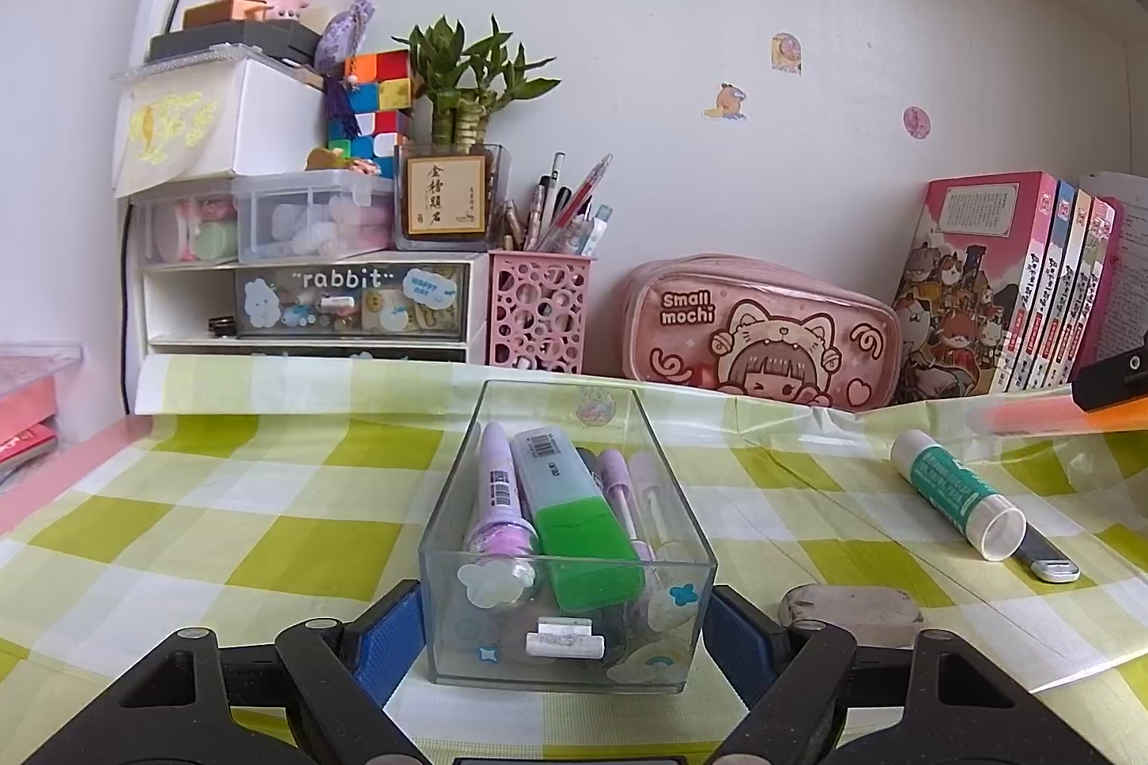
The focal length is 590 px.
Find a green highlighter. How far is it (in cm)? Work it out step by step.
Pixel: (574, 523)
Opposite edges: (536, 530), (608, 507)
Apparent size = sqrt((608 - 536)^2 + (530 - 507)^2) = 76 px
Actual size ≈ 2.3 cm
Distance = focal length * actual size / apparent size = 590 * 2.3 / 76 = 17.9 cm
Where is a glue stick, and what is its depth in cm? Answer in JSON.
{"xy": [991, 523], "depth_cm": 22.7}
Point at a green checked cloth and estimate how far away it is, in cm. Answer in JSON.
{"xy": [280, 491], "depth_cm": 25.3}
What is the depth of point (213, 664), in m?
0.076
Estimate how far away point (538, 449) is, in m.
0.216
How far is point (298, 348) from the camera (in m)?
0.326
